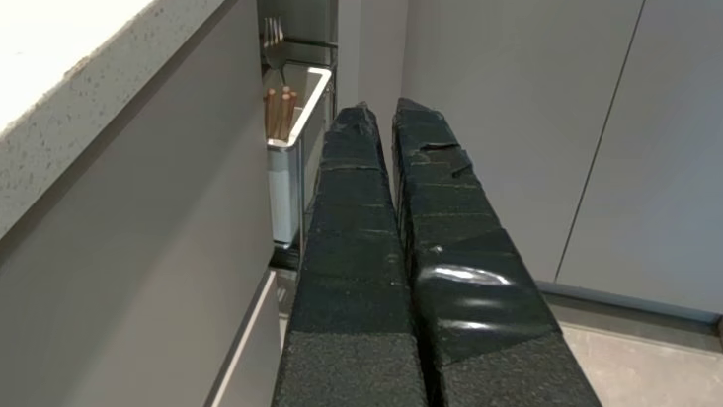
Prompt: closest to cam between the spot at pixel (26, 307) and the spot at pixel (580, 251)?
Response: spot at pixel (26, 307)

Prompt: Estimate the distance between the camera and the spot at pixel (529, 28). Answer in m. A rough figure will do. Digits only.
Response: 0.87

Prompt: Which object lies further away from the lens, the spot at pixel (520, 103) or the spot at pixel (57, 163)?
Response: spot at pixel (520, 103)

